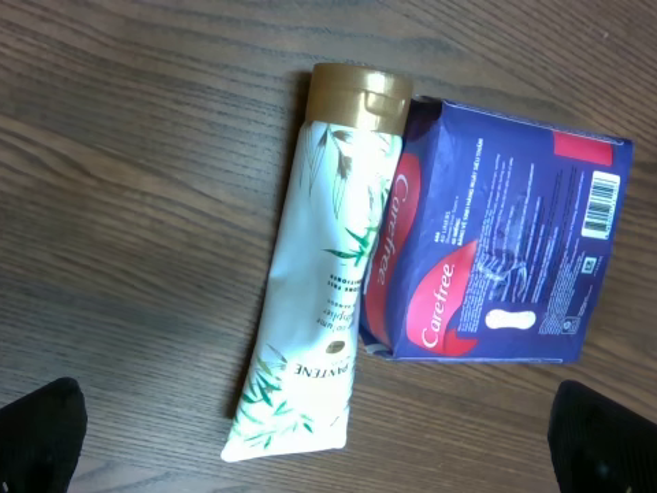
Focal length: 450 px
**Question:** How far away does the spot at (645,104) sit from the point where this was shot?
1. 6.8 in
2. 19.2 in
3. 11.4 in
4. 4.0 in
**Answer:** 3

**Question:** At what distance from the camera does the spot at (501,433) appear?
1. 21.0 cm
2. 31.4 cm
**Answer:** 2

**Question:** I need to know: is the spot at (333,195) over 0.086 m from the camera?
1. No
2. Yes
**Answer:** 2

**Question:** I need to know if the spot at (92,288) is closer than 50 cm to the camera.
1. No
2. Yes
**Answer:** 2

